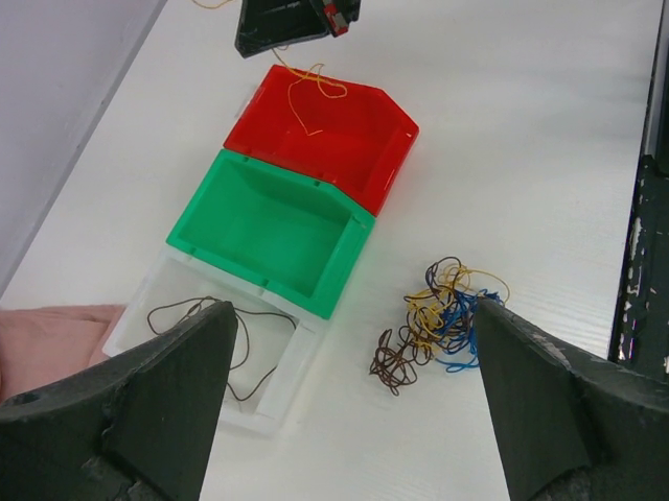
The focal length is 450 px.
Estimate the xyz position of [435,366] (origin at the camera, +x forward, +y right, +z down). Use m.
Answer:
(0.442, 0.100, 0.115)

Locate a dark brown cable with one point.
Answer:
[247, 342]

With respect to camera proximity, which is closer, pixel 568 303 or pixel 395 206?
pixel 568 303

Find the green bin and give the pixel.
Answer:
(270,278)

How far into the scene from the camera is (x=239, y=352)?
0.494m

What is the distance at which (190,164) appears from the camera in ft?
1.987

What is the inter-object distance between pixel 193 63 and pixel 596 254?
1.945ft

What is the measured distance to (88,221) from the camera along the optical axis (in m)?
0.611

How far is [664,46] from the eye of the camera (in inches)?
19.73

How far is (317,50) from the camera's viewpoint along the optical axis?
24.54 inches

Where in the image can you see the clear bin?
(134, 332)

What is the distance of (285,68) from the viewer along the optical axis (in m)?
0.520

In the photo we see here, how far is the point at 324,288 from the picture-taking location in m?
0.454

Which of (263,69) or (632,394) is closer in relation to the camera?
(632,394)

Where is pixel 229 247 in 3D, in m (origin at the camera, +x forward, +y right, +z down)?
(0.543, -0.124, -0.003)

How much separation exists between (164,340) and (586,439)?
90 mm

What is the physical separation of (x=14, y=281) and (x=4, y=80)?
0.822 feet

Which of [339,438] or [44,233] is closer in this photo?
[339,438]

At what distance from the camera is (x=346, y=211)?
18.65 inches

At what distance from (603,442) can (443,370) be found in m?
0.387
